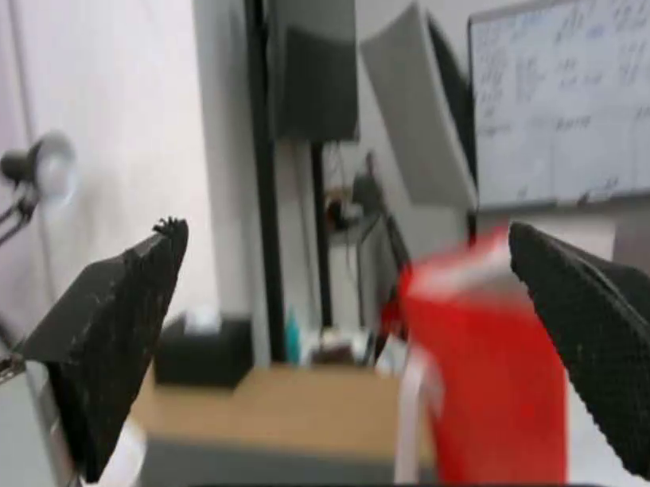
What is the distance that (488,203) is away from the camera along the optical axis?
2.670 metres

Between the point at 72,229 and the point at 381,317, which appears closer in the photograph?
the point at 72,229

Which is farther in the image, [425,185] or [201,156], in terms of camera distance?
[425,185]

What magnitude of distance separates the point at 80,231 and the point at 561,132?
8.791ft

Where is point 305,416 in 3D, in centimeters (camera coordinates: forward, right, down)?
(78.9, -4.0, 26.3)

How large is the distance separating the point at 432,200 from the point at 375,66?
580mm

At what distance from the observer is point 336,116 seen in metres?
1.367

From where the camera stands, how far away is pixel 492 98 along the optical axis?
2563 millimetres

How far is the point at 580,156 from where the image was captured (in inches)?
97.89

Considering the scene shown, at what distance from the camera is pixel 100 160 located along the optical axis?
1003 mm

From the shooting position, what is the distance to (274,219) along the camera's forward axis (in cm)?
105.5

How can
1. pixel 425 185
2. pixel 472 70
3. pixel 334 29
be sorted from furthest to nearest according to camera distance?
1. pixel 472 70
2. pixel 425 185
3. pixel 334 29

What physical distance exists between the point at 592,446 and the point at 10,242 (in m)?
1.398

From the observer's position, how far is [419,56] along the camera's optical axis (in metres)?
1.547

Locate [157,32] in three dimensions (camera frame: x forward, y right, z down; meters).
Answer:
(0.911, -0.401, -0.382)

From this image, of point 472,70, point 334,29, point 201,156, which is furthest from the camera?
point 472,70

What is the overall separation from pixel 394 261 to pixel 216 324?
7.446 ft

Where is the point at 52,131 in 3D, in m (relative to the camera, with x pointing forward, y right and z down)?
(1.032, -0.745, -0.230)

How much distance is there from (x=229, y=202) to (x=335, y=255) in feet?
3.599

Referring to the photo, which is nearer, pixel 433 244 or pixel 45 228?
pixel 45 228

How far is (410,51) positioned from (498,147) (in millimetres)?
1311

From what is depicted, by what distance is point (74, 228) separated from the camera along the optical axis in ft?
3.445

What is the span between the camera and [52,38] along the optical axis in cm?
99.7
